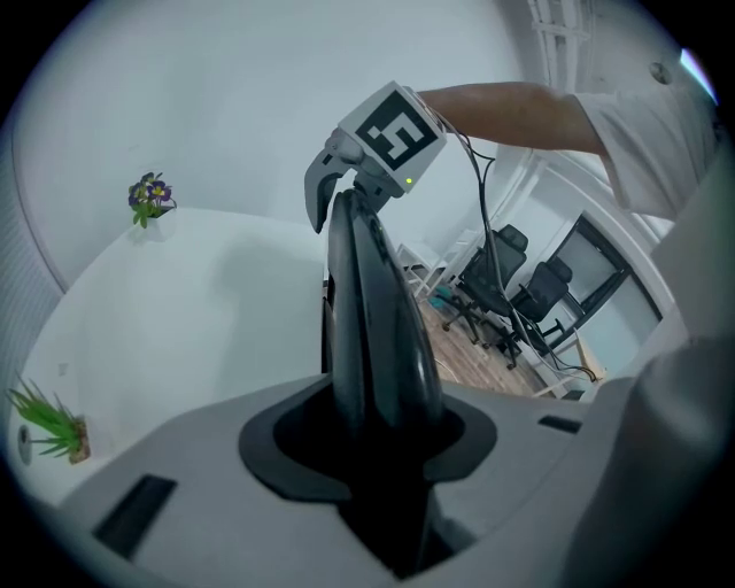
depth to the surface at <206, 302>: 8.6 inches.
camera range to the surface at <320, 185>: 7.2 inches.
the surface at <435, 338> depth estimate: 57.7 inches.
the surface at <223, 396> compared to the surface at <320, 349>, nearer: The surface at <223, 396>.
the surface at <488, 270> depth estimate: 64.9 inches.
distance between the surface at <206, 302> and the surface at <320, 349>: 8.0 inches.
range to the surface at <327, 137>: 25.4 inches.
